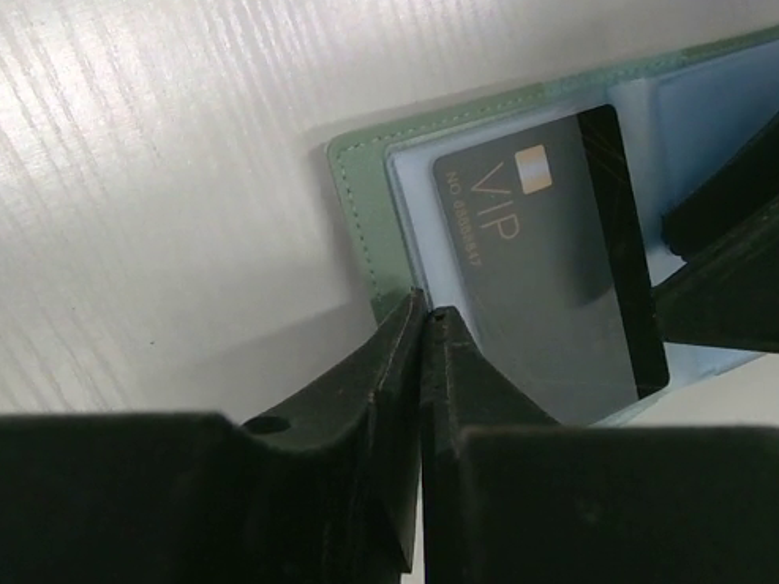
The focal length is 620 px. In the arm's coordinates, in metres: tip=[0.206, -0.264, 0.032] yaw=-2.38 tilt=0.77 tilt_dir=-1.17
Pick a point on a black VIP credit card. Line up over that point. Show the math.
Black VIP credit card: pixel (539, 212)
Going straight down, the gripper lands at: (406, 303)
Gap right in the image ≈ 0.033 m
Gap up in the image ≈ 0.025 m
Image right, in the arm's axes = (cos(yaw), sin(yaw)) = (cos(-2.38), sin(-2.38)) = (-0.724, -0.690)
Image up, in the arm's axes = (-sin(yaw), cos(yaw)) = (0.690, -0.724)
Move = gap right × image right + gap up × image up = 0.033 × (-0.724, -0.690) + 0.025 × (0.690, -0.724) = (-0.007, -0.041) m
Target = tip + move = (0.206, -0.264) + (-0.007, -0.041) = (0.199, -0.305) m
Length of the move = √((-0.007)² + (-0.041)²) = 0.042 m
Lined up already (within 0.02 m)? 0.042 ≥ 0.02, so no
